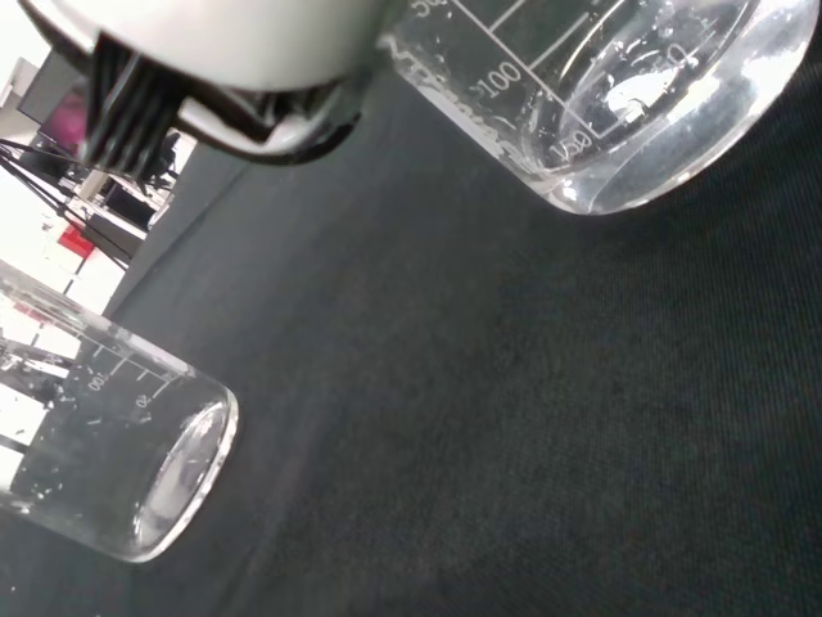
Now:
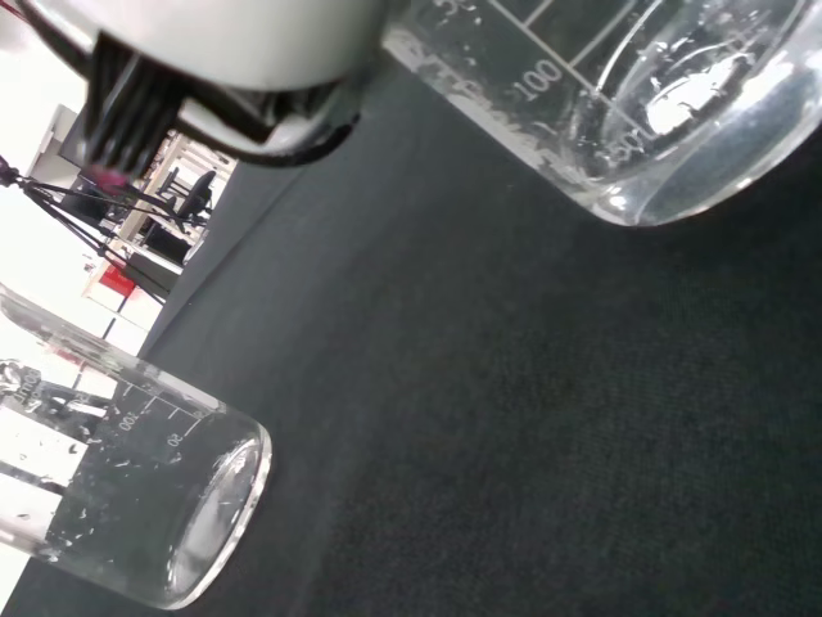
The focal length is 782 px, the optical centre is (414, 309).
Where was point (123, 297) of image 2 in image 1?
[82, 259]
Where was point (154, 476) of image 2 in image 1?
[124, 433]
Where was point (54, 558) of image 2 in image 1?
[26, 510]
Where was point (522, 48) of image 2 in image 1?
[486, 50]
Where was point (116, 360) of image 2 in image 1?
[85, 321]
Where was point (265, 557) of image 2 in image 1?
[230, 512]
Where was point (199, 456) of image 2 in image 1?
[168, 417]
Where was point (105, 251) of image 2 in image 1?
[65, 211]
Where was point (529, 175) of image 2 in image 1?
[492, 161]
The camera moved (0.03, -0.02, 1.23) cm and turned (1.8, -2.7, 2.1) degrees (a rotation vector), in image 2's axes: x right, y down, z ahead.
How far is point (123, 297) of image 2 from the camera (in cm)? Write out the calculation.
Match in image 1: (82, 259)
Lens distortion: small
With the camera's turn undone = (82, 259) rotated by (-1.8, 2.7, -2.1) degrees = (124, 296)
Parallax in x = 124 - 123 = 1 px, too small to triangulate
Depth ~ 534.0 cm
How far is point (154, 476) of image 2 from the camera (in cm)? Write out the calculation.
Match in image 1: (124, 433)
Lens distortion: small
With the camera's turn undone = (124, 433) rotated by (-1.8, 2.7, -2.1) degrees = (169, 466)
Parallax in x = 169 - 154 = 15 px
Pixels from centre = 169 - 414 = -245 px
Depth = (focal length * move right - pixels from centre * move ahead) / parallax = (782 * 0.03 - (-245) * 1.23) / 15 = (23.46 - (-301.35)) / 15 = 324.81 / 15 = 21.7 cm
